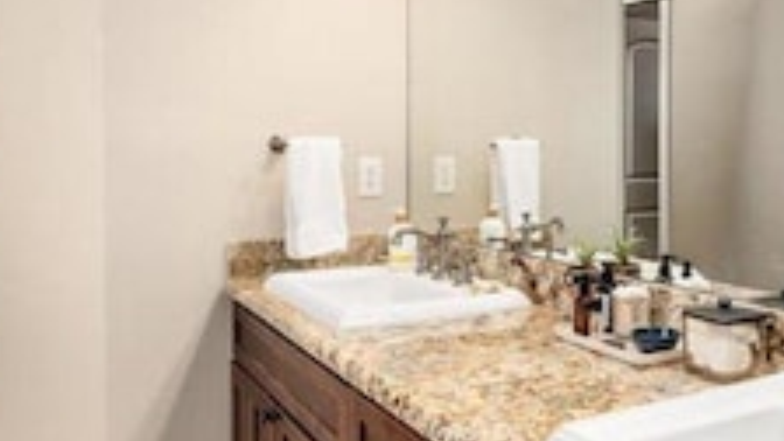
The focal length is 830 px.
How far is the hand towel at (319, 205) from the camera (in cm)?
220.3
